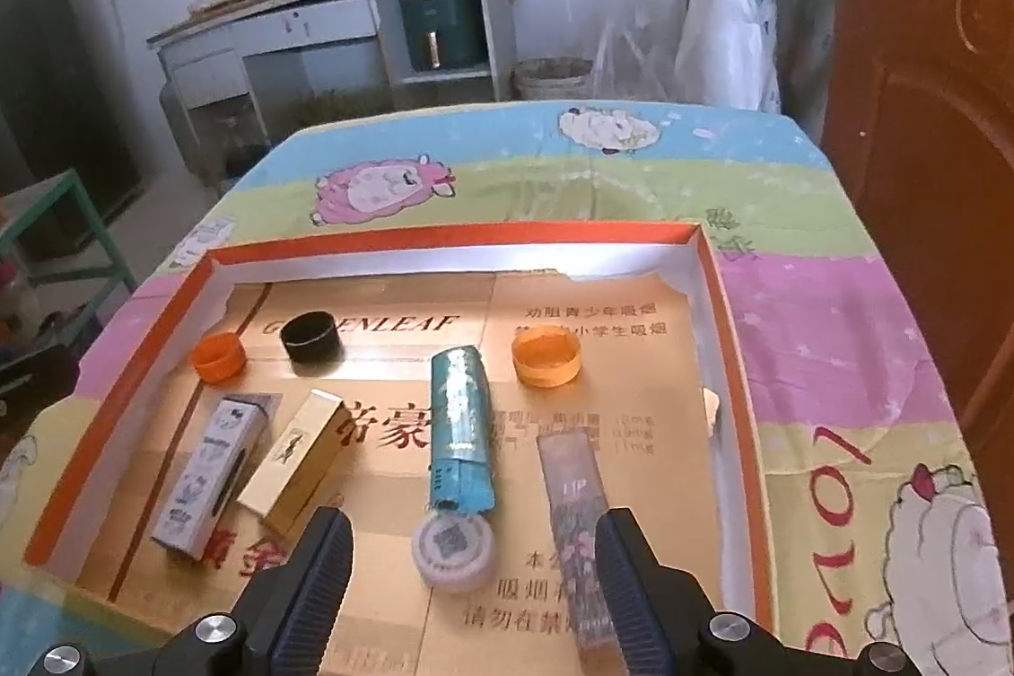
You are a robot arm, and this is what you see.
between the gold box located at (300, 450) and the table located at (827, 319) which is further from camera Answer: The table.
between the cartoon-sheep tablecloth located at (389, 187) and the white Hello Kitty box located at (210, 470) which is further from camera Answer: The cartoon-sheep tablecloth.
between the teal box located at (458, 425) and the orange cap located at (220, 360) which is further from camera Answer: The orange cap.
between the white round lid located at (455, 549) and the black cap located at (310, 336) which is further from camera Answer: The black cap.
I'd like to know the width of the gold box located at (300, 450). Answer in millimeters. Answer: Roughly 25 mm.
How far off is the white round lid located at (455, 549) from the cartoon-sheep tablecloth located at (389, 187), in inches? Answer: Roughly 12.4 in.
